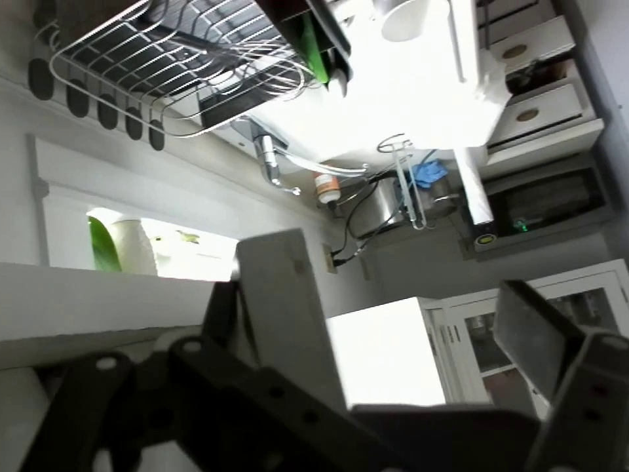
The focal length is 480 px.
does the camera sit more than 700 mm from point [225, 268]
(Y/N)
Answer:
Y
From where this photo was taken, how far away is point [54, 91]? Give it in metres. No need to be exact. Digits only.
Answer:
0.69
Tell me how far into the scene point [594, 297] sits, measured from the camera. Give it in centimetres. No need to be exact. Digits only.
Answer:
192
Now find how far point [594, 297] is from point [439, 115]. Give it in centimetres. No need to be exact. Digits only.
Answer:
113
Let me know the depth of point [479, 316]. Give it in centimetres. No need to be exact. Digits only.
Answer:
194
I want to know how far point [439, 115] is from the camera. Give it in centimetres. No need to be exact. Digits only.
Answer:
126
